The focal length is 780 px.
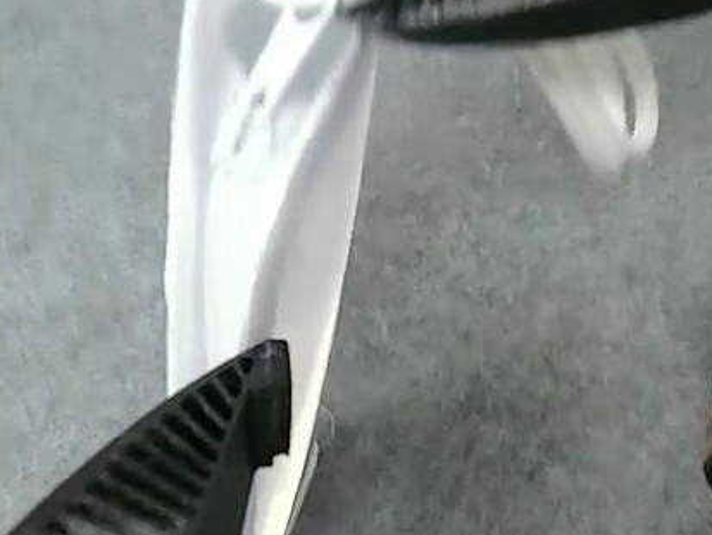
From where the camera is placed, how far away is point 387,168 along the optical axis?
396 mm

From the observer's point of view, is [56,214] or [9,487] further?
[56,214]

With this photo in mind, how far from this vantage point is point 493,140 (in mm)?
402

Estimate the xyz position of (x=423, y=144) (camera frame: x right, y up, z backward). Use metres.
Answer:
(0.035, 0.064, -0.403)

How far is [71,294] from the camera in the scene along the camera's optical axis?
1.207 ft

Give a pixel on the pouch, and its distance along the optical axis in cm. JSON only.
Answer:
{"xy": [264, 192], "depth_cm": 15.6}

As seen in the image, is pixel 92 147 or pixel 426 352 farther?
pixel 92 147

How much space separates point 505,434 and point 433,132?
0.162 m

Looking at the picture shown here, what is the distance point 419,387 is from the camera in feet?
1.106

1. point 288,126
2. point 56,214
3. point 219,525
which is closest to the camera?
point 219,525

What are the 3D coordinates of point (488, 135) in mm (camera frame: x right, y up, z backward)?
(69, 68, -404)

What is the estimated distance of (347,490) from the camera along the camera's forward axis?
0.317 meters

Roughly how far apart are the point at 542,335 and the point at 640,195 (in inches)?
3.62

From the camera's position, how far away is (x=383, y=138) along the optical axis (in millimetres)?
406

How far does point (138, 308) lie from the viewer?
36.2cm

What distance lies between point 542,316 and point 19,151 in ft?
0.930

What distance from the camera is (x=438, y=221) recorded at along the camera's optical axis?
379 millimetres

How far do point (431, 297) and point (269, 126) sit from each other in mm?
215
